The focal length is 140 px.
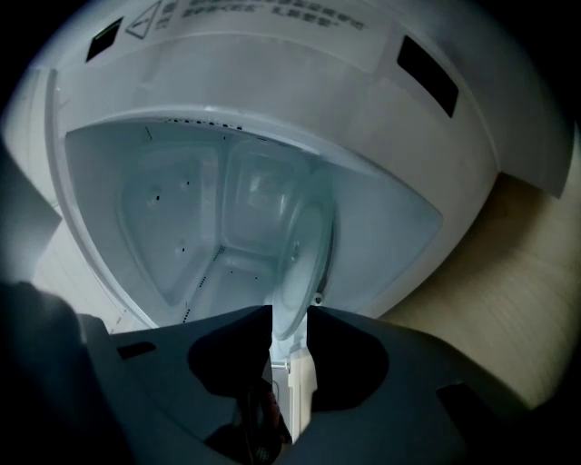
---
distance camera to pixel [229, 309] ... 24.2 centimeters.
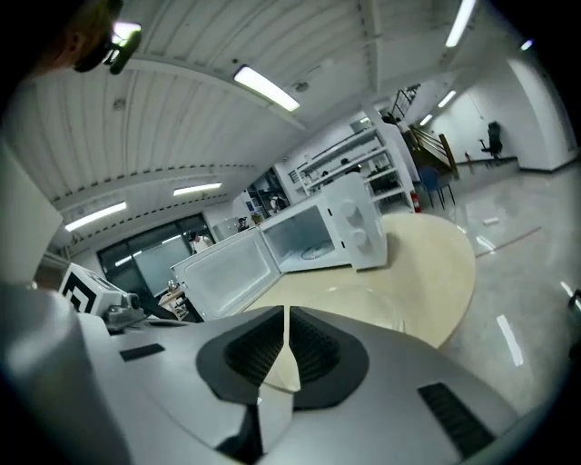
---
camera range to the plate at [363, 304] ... 25.2 centimeters.
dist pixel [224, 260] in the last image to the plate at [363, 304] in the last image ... 43.9 centimeters.
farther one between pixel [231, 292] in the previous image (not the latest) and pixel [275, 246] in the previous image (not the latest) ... Pixel [275, 246] in the previous image (not the latest).
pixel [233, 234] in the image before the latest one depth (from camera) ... 30.6 centimeters.
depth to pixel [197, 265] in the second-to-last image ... 24.8 centimeters.
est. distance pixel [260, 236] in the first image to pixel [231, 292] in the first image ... 14.1 centimeters.
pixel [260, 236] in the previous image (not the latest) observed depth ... 30.7 centimeters.
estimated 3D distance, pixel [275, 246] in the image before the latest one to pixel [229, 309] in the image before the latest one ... 17.0 centimeters.
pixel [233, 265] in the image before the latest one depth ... 33.0 centimeters.
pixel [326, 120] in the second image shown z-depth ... 254.4 centimeters.
